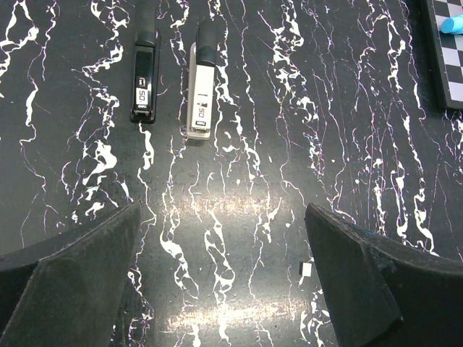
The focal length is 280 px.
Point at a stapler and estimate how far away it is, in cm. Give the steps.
Location: (203, 50)
Opposite edges: (197, 138), (205, 20)
Apparent size = √((205 − 197)² + (138 − 20)²) = 118 px
True size ≈ 15.7 cm
Depth = focal length × true size / apparent size = 280 × 15.7 / 118 = 37.3 cm
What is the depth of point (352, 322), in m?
0.101
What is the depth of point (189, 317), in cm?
33.5
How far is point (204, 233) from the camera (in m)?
0.361
